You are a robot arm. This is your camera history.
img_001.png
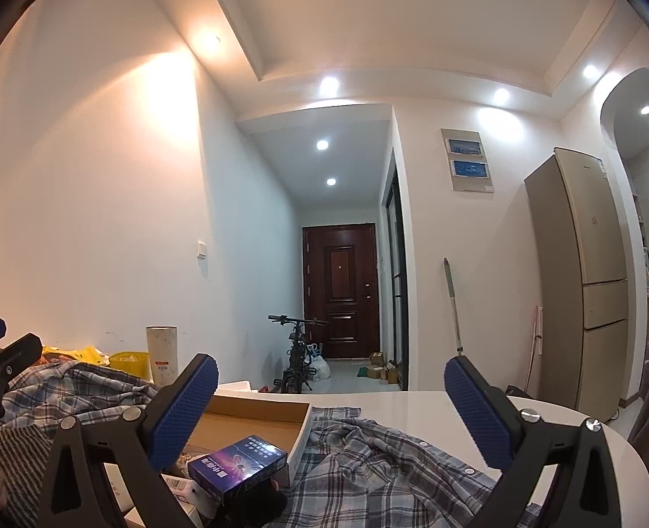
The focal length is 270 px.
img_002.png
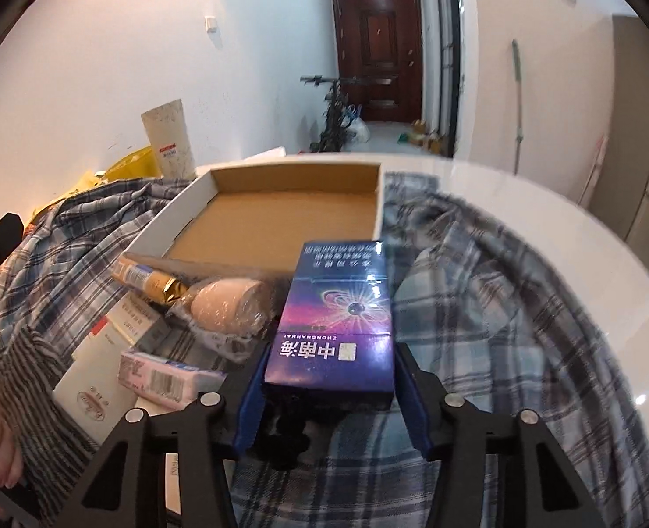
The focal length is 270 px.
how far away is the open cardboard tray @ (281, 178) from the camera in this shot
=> Around 1.1 feet.
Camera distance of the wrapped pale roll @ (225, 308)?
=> Around 0.5 feet.
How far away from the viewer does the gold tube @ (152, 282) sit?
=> Around 0.5 feet.
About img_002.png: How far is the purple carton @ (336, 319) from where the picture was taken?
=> Around 0.3 feet.
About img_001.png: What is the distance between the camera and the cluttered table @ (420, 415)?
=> Around 1.4 feet.
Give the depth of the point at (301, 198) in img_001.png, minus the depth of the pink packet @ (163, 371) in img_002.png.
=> 12.3 feet.
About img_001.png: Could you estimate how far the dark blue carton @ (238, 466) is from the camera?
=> Around 0.6 feet.
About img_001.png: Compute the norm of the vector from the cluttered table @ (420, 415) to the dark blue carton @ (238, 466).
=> Around 1.2 feet.
